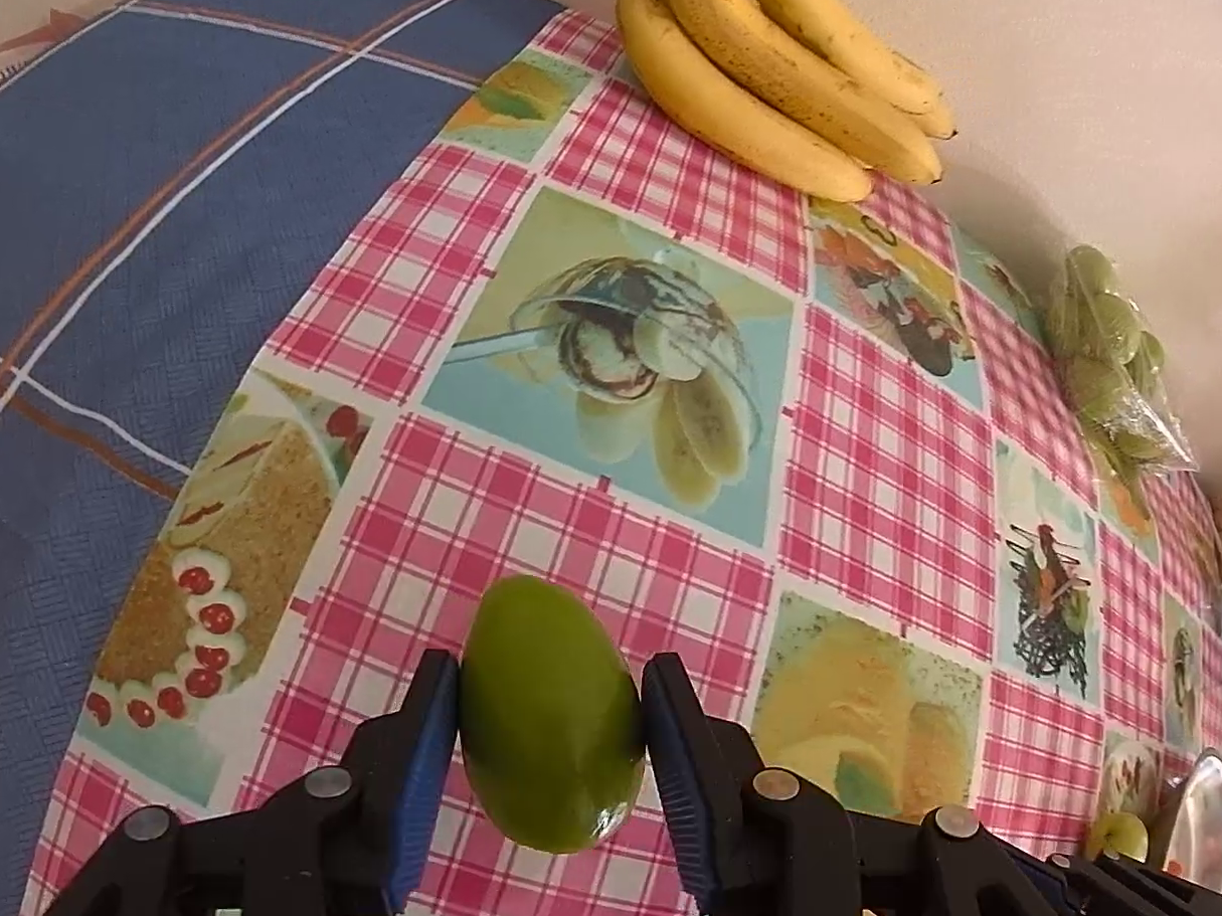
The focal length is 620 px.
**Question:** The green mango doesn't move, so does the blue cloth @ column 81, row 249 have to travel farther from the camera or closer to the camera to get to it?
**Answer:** Closer.

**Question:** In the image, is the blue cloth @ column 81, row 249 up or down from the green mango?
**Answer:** Up.

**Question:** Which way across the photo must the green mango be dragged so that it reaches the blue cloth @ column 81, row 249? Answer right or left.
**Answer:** Left.

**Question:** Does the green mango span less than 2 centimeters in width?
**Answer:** No.

